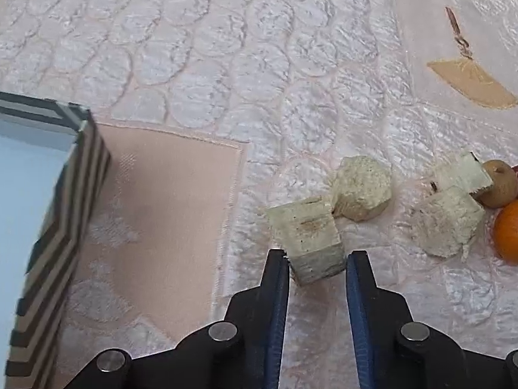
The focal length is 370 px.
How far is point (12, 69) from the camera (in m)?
0.153
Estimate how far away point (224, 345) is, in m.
0.074
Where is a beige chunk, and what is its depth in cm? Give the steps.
Position in the image: (305, 229)
Edge pixels: (296, 202), (318, 279)
Size in pixels = √((318 - 296)² + (279 - 202)²) = 80 px
Physical size ≈ 2.9 cm
Distance = focal length × physical size / size in pixels = 370 × 2.9 / 80 = 13.4 cm
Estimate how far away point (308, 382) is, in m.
0.125
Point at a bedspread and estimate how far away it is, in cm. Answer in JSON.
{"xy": [275, 13], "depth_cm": 21.3}
